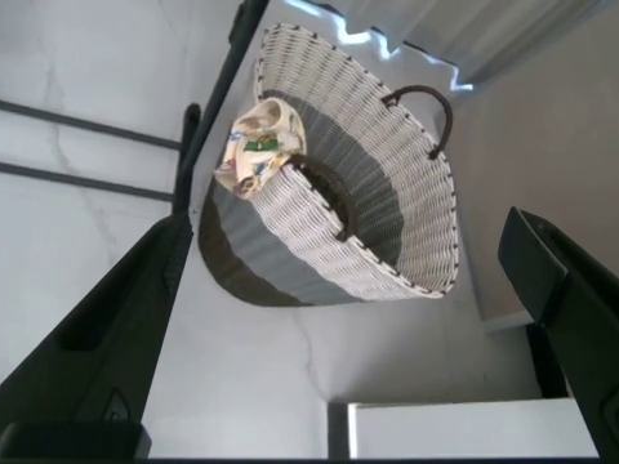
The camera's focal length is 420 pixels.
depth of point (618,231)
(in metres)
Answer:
1.030 m
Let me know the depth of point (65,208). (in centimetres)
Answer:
87.0 cm
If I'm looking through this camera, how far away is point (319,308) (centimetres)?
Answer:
105.4 cm
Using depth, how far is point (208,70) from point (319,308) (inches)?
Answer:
28.3 in
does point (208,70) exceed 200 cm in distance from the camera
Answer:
No
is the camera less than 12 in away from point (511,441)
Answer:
No
